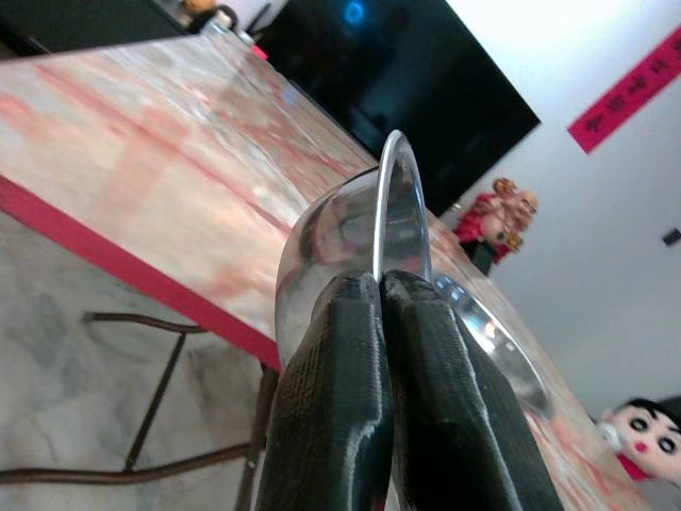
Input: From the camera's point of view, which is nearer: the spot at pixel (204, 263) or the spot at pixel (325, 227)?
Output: the spot at pixel (325, 227)
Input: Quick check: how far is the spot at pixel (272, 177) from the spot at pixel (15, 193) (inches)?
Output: 10.7 inches
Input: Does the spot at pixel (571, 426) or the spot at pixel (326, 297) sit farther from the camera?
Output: the spot at pixel (571, 426)
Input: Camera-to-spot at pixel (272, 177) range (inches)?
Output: 17.8 inches
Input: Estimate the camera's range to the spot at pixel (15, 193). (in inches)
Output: 7.9 inches
